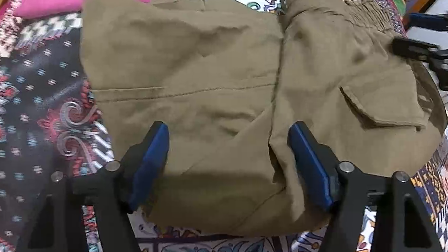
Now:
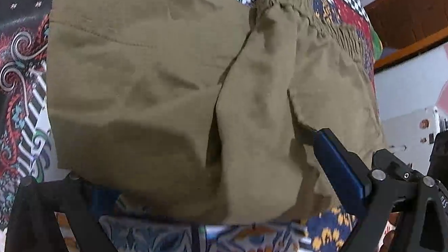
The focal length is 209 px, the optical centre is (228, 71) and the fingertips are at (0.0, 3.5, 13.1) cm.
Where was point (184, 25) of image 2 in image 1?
[217, 59]
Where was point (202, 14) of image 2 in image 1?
[230, 41]
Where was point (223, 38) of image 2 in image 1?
[258, 56]
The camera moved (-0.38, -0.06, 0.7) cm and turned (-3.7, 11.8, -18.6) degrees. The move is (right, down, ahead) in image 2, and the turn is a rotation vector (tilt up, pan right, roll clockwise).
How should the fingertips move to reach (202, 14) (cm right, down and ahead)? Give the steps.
In image 1: (230, 41)
Lens distortion: small
With the camera's turn undone = (230, 41) rotated by (3.7, -11.8, 18.6) degrees = (199, 22)
Shift in y = 22 - 14 = 8 px, too small to triangulate
Estimated depth ≈ 13.3 cm
Right of the camera ≈ -1.7 cm
Down from the camera ≈ -3.8 cm
Offset = (right, down, depth) - fingertips = (-1.7, -3.8, 13.3) - (0.0, 3.5, 13.1) = (-1.7, -7.3, 0.2) cm
Between the fingers? no
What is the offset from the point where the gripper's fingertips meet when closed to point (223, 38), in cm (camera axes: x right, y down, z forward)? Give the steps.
In image 1: (258, 56)
Lens distortion: small
With the camera's turn undone = (258, 56) rotated by (3.7, -11.8, 18.6) degrees = (221, 46)
Shift in y = 46 - 38 = 8 px, too small to triangulate
Estimated depth ≈ 13.7 cm
Right of the camera = (x - centre x) * depth / focal length = (223 - 228) * 13.7 / 209 = -0.3 cm
Down from the camera = (y - centre y) * depth / focal length = (38 - 71) * 13.7 / 209 = -2.2 cm
Offset = (right, down, depth) - fingertips = (-0.3, -2.2, 13.7) - (0.0, 3.5, 13.1) = (-0.3, -5.7, 0.6) cm
Between the fingers? no
